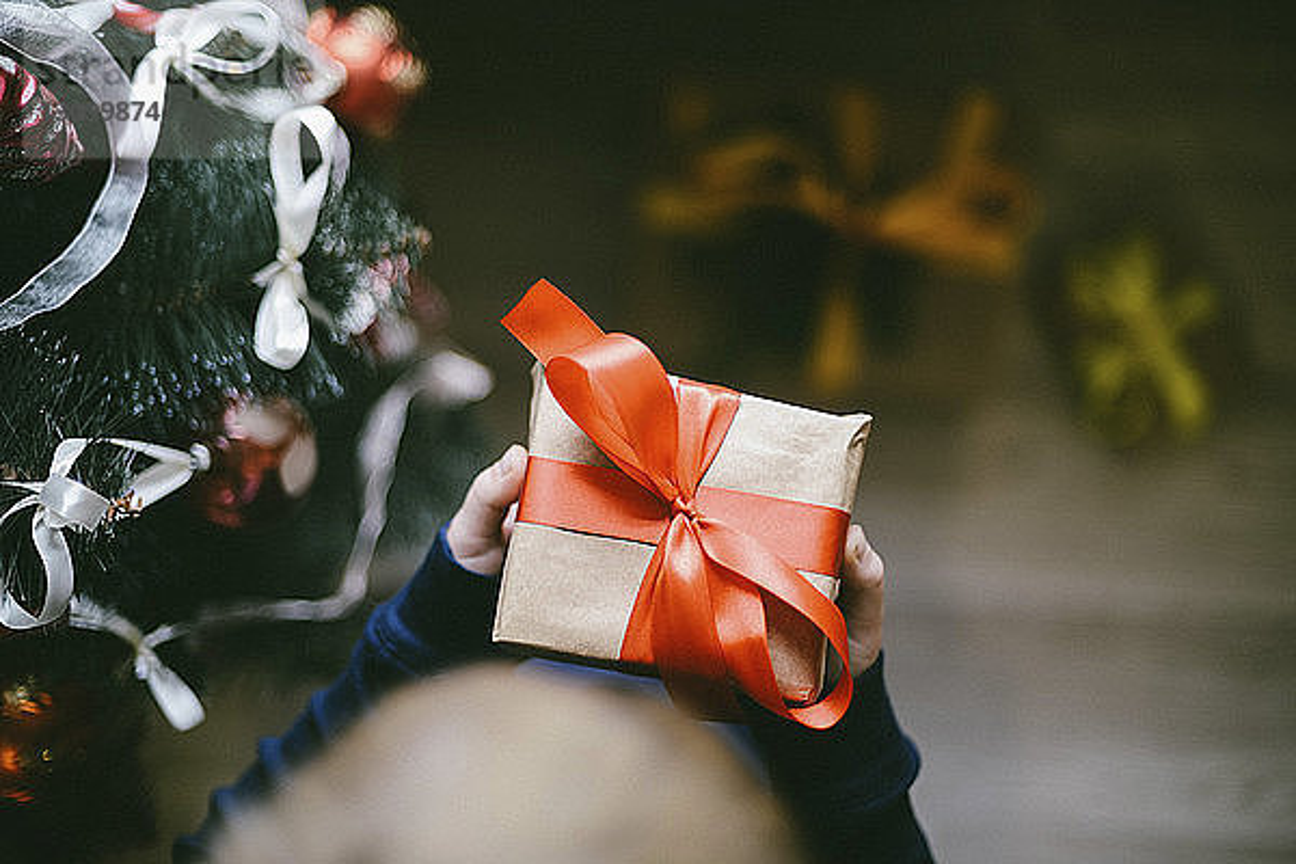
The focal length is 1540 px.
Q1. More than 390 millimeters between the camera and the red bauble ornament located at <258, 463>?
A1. Yes.

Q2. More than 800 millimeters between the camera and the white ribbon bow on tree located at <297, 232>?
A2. No.

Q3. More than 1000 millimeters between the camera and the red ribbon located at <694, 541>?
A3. No.

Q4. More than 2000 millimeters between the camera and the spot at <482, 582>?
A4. No.

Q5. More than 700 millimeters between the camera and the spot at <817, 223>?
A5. Yes.

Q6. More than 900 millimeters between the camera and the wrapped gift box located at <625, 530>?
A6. No.

